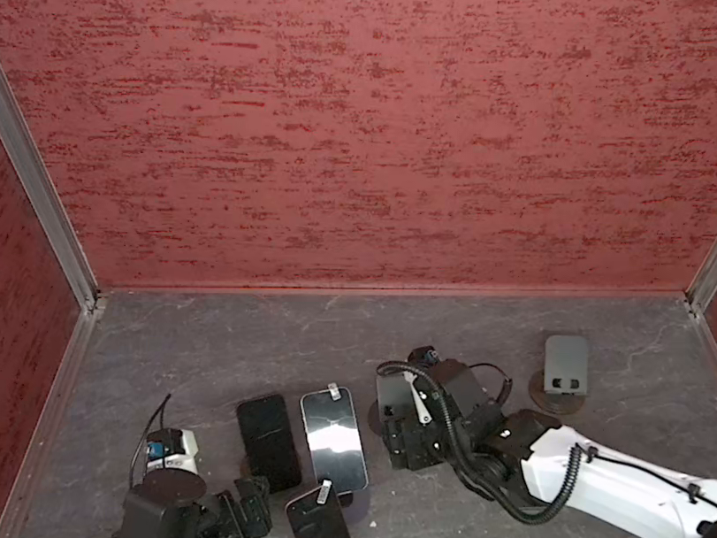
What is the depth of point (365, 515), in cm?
94.6
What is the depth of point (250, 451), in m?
0.916
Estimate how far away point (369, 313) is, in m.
1.208
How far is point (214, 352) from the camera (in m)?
1.141
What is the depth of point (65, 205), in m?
1.118
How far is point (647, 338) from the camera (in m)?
1.176
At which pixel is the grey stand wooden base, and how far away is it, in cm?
(566, 355), 103.8 cm
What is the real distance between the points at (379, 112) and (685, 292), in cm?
72.3
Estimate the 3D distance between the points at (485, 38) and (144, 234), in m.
0.669
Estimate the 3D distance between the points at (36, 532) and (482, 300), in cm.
84.7
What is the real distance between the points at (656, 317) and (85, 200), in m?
1.056
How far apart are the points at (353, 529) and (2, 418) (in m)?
0.574
